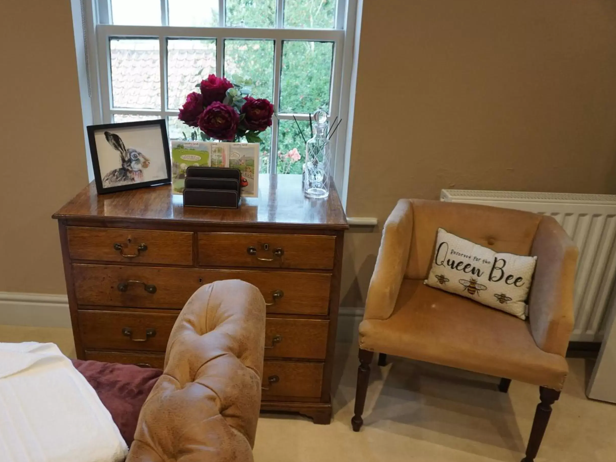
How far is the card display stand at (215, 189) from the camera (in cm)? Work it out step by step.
Edges: (184, 187), (240, 187)
Physical size: about 19.2 cm
Size in the image = 240 - 184 = 56 px
Focal length: about 520 px
Depth = focal length * physical size / size in the image = 520 * 19.2 / 56 = 178.3 cm
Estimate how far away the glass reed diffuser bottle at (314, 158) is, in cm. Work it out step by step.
Edges: (317, 109), (315, 198)
Physical size: about 32.5 cm
Size in the image = sqrt((317 - 315)^2 + (198 - 109)^2) = 89 px
Depth = focal length * physical size / size in the image = 520 * 32.5 / 89 = 189.9 cm
